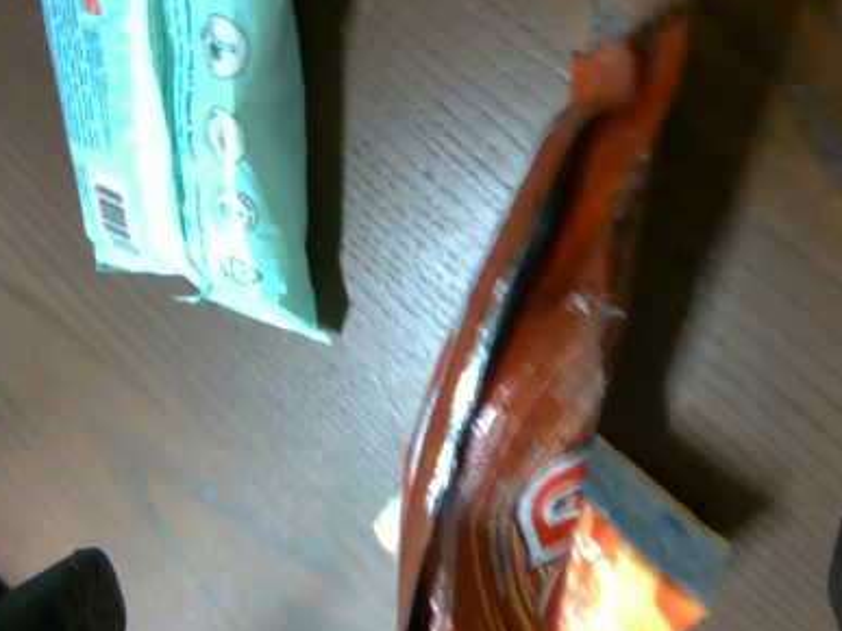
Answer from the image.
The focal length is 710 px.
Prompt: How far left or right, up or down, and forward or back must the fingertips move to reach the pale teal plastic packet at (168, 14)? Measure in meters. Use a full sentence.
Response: The three-part move needed to put the fingertips on the pale teal plastic packet is 0.06 metres left, 0.07 metres up and 0.10 metres forward.

